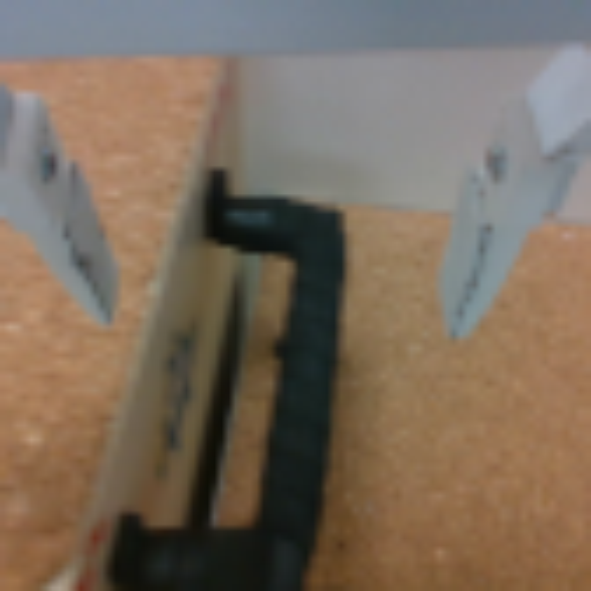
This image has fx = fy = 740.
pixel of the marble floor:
Can't see any marble floor
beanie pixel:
No beanie in this image
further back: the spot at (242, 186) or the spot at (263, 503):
The spot at (242, 186)
